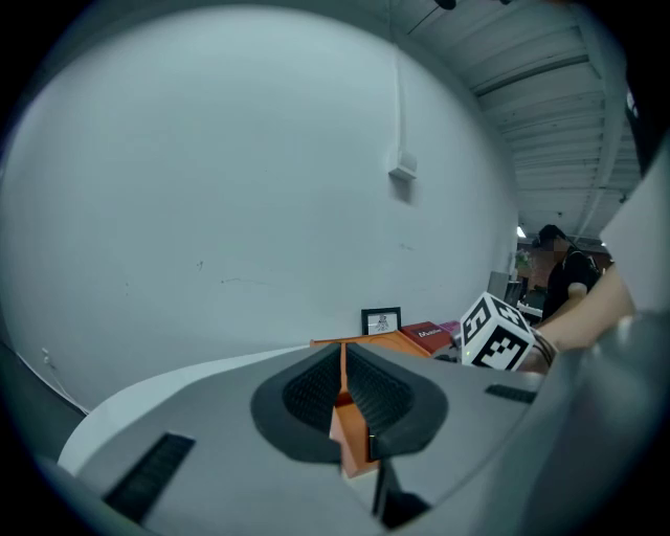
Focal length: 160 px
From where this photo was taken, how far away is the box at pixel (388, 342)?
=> 36.5 cm.
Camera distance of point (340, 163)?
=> 38.7 cm.
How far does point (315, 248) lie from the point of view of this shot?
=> 40.0 cm.
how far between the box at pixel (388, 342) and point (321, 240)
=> 31.3 cm.
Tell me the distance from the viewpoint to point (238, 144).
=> 28.7 cm.
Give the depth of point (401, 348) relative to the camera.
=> 34.3 cm.
